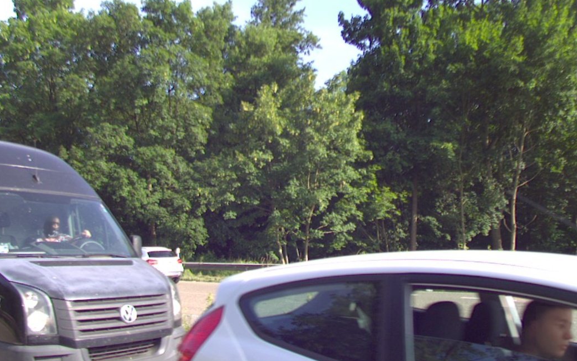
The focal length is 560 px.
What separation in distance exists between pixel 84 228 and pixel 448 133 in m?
29.1

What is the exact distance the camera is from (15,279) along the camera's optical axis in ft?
14.3

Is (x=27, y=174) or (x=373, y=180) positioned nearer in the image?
(x=27, y=174)

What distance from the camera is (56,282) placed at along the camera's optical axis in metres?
4.42

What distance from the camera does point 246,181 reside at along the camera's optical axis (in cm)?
2797

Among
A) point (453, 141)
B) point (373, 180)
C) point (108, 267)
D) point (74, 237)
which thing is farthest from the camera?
point (453, 141)

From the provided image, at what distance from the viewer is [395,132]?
32.7 metres

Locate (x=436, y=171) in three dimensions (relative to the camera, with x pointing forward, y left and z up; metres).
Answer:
(39.53, -10.17, 0.51)

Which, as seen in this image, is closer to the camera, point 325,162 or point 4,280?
point 4,280

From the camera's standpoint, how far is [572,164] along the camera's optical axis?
4041cm

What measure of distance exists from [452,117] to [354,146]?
969 cm

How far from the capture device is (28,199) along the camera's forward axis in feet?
21.3

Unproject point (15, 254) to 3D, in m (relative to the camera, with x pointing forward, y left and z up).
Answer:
(4.77, 2.45, -0.64)

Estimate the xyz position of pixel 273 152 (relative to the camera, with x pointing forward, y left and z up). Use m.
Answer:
(28.28, 0.80, 1.33)

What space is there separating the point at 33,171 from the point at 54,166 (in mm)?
313

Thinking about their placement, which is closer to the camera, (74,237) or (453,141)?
(74,237)

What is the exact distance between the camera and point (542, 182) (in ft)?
143

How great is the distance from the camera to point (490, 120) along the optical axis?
3437 centimetres

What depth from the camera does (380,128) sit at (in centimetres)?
3212

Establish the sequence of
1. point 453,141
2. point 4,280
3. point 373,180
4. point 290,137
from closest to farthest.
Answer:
point 4,280 < point 290,137 < point 373,180 < point 453,141

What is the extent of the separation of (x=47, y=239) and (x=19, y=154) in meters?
1.00

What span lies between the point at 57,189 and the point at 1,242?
1.12 meters

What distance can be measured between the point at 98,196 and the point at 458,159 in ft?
99.5
